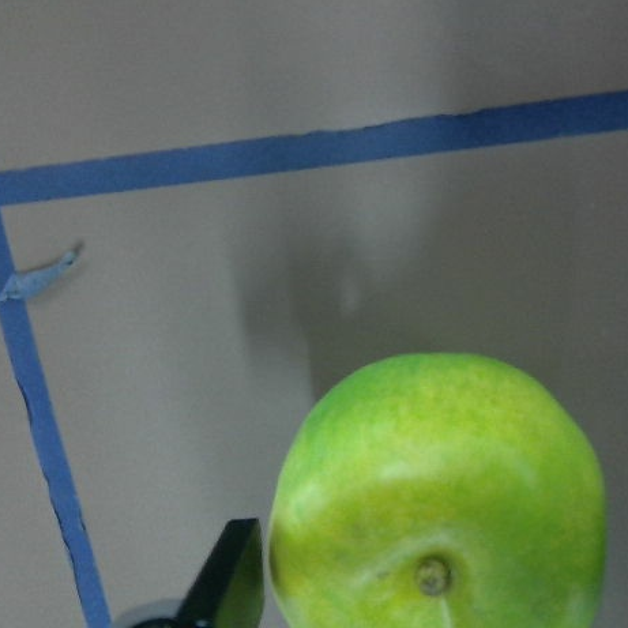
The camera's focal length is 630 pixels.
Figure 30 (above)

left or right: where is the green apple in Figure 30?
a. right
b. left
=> a. right
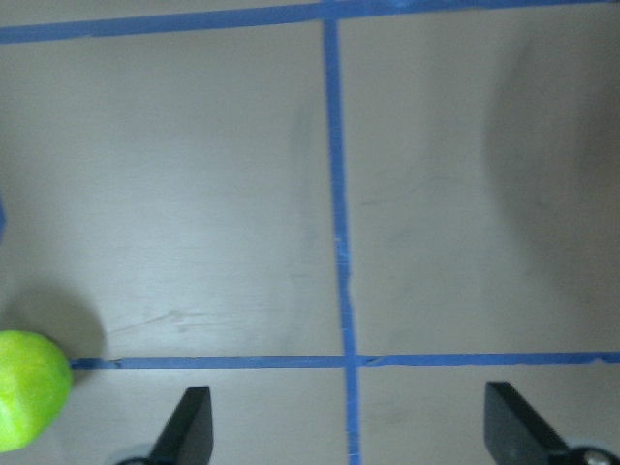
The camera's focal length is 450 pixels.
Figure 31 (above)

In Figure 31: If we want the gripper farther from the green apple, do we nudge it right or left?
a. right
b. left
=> a. right
